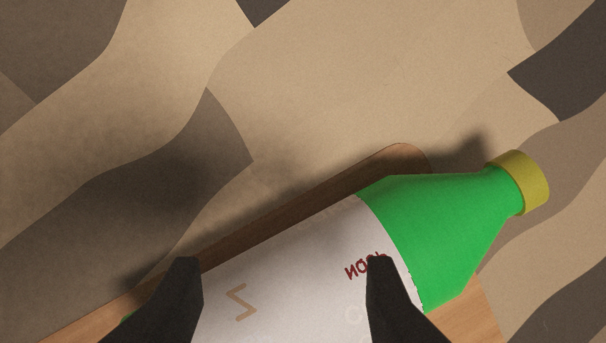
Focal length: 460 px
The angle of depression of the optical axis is 73°.
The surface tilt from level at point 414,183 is 76°.
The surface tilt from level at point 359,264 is 33°.
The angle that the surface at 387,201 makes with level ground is 67°.
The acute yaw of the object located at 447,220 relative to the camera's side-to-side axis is 25°.
